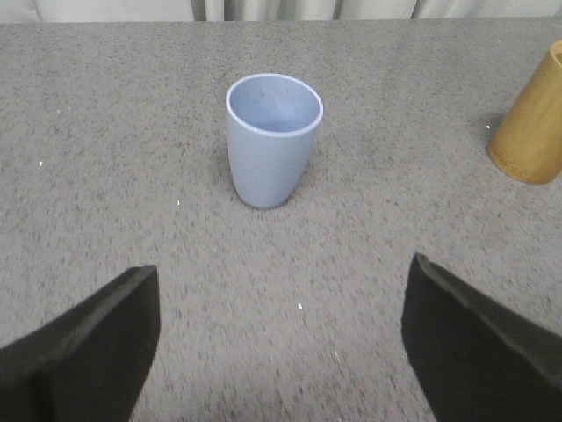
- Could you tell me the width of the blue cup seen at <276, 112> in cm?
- 7 cm
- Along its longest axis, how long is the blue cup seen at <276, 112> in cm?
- 12 cm
